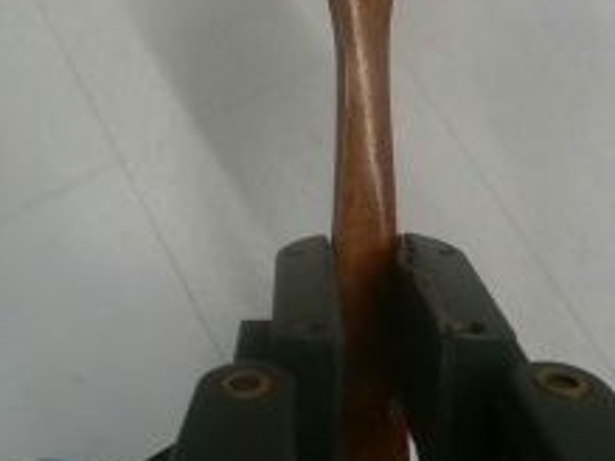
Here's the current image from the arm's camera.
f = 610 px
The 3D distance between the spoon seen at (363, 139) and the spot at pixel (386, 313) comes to 2.8cm.
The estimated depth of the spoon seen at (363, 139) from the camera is 10.0cm.
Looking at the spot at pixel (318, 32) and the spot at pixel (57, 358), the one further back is the spot at pixel (318, 32).
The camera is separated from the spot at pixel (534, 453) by 6.0cm.
